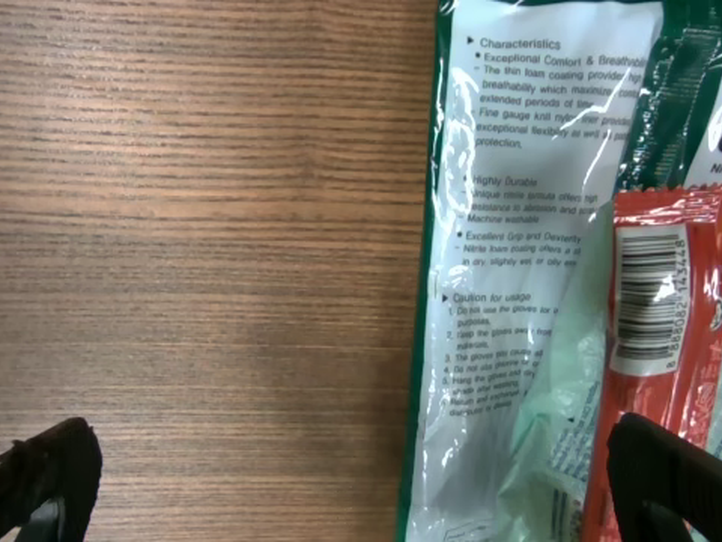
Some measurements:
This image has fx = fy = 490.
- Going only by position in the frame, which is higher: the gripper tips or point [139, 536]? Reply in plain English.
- In the frame, the gripper tips appear higher than point [139, 536].
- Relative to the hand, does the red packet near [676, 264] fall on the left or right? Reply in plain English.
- Pretty sure it's right.
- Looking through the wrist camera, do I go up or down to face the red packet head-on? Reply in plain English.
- Up, in the camera frame.
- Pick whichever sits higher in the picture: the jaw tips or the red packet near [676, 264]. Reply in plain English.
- The red packet near [676, 264] is higher in the picture.
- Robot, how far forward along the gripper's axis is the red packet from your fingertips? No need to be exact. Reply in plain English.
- Roughly 0.02 m ahead of the tips.
